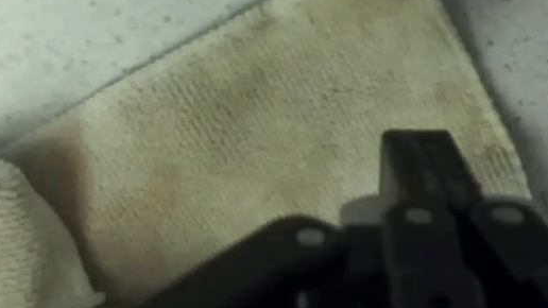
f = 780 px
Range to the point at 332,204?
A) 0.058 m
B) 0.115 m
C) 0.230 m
C)
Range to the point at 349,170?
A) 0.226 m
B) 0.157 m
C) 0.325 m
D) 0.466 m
A)
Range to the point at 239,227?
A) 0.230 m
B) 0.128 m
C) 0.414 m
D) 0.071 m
A)
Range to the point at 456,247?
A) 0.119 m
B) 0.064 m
A)
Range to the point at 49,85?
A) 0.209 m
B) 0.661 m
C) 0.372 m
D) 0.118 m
A)
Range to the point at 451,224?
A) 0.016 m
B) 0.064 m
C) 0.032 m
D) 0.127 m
D)
